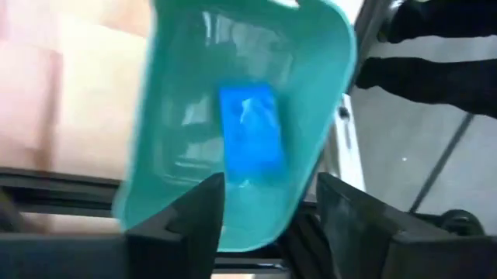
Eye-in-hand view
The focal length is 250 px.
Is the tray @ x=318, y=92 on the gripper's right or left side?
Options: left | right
right
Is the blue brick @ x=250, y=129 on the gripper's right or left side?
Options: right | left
left
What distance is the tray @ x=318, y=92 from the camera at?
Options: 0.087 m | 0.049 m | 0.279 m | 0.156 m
0.156 m
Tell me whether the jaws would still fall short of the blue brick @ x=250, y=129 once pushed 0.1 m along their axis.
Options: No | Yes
No
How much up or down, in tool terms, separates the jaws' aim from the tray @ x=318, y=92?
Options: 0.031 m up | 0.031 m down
0.031 m up
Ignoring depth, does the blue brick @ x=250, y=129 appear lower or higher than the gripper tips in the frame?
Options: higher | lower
higher
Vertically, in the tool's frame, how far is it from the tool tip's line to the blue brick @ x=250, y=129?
0.008 m up
